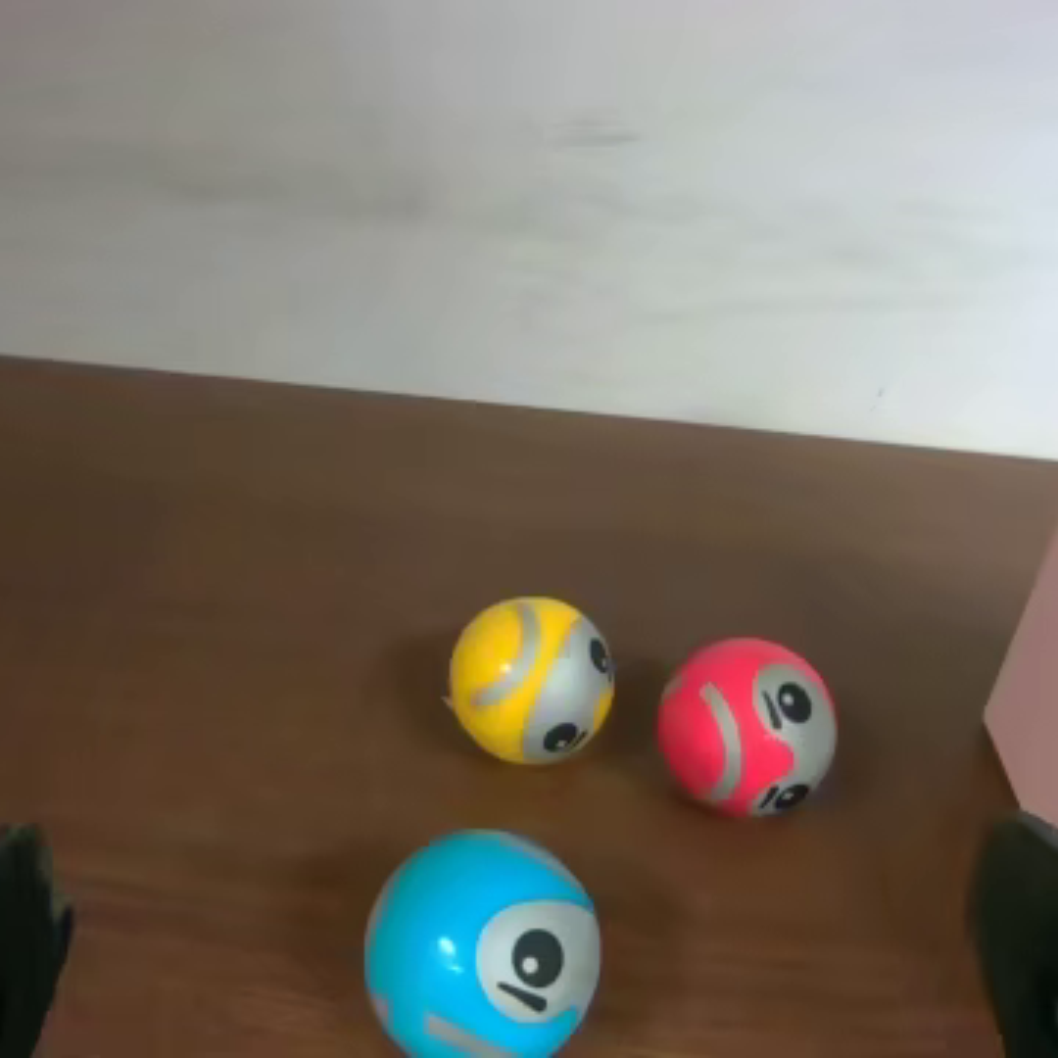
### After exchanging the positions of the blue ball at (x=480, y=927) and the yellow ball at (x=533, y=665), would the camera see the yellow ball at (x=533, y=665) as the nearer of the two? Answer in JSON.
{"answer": "yes"}

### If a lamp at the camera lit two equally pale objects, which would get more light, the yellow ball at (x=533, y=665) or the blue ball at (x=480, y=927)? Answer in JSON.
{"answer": "the blue ball"}

